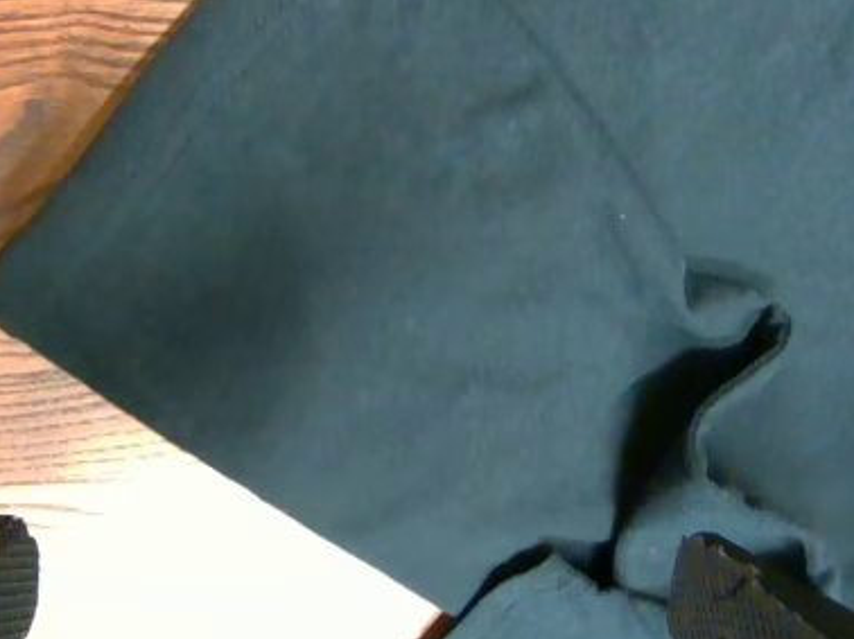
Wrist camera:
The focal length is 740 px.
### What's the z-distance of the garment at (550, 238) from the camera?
about 230 mm

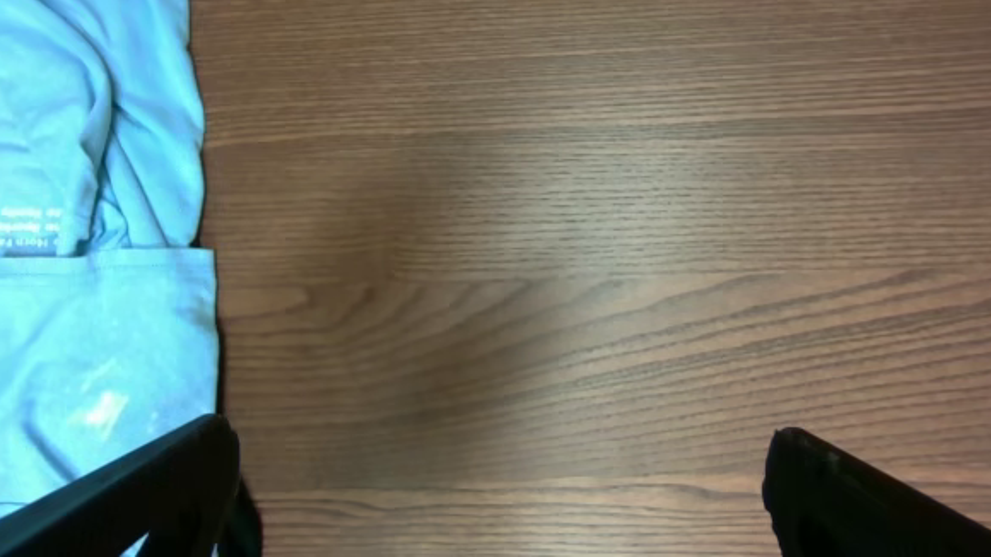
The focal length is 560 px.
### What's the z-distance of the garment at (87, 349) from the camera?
about 300 mm

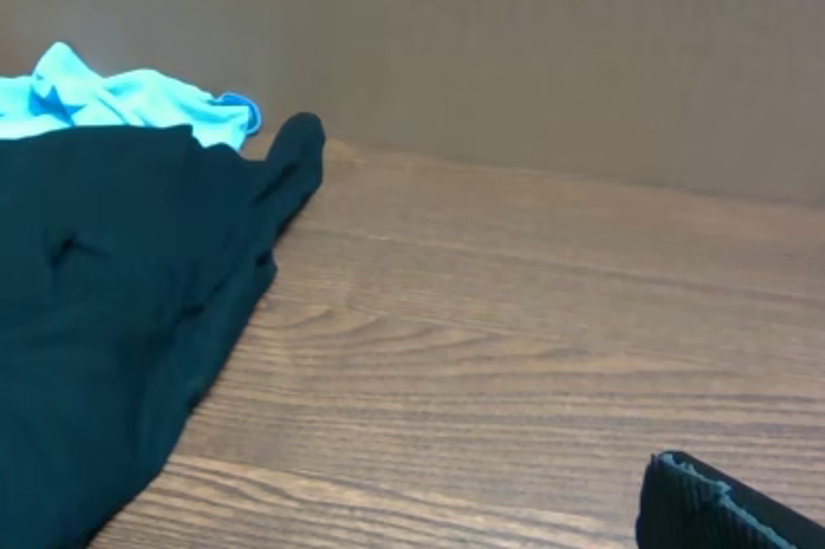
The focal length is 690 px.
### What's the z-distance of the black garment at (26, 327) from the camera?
about 314 mm

